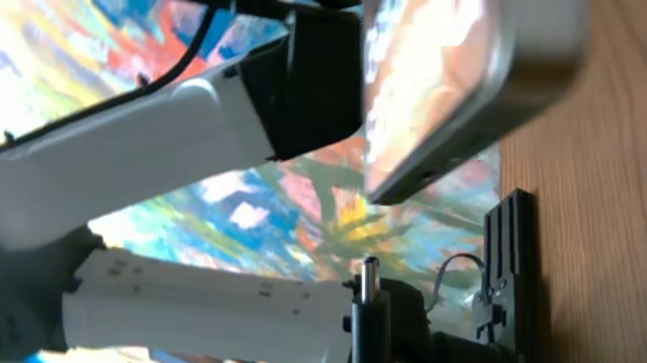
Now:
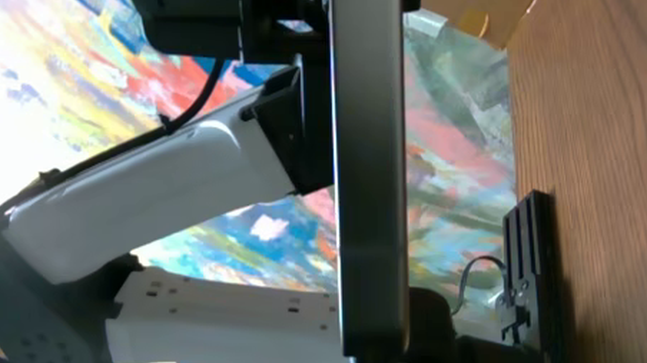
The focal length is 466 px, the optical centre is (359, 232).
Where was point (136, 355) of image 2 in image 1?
[93, 335]
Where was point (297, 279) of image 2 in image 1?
[275, 269]
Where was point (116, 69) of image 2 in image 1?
[97, 41]
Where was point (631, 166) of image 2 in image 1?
[616, 169]
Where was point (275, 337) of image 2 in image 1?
[242, 325]
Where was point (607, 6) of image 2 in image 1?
[601, 7]
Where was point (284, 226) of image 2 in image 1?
[264, 215]
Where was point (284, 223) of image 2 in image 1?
[264, 212]
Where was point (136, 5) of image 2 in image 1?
out of view
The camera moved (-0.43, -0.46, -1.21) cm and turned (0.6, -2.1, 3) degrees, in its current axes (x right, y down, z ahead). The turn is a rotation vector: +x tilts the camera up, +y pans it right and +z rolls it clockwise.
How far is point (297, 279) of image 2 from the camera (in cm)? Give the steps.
In image 1: (275, 269)
Lens distortion: small
Corrected for the turn = (275, 269) rotated by (-0.6, 2.1, -3) degrees = (295, 278)
Shift in x = 295 - 297 = -2 px, too small to triangulate
Depth ≈ 153.0 cm
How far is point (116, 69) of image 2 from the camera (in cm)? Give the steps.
In image 1: (97, 41)
Lens distortion: small
Corrected for the turn = (97, 41) rotated by (-0.6, 2.1, -3) degrees = (111, 64)
Shift in x = 111 - 116 = -5 px, too small to triangulate
Depth ≈ 92.2 cm
